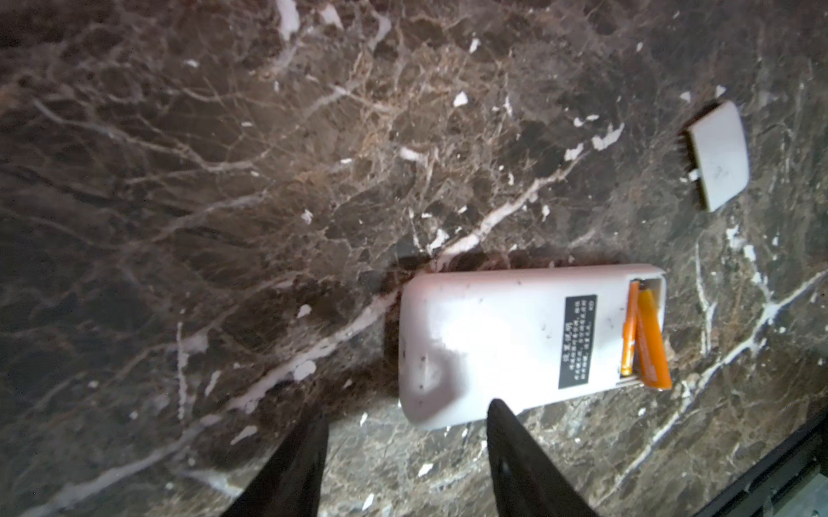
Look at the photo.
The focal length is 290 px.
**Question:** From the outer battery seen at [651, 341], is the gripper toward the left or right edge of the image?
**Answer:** Left

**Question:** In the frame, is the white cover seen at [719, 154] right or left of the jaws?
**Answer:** Right

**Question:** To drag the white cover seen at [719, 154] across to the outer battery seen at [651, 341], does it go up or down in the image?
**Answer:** Down

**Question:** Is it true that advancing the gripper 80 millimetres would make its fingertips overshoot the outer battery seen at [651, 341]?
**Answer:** Yes

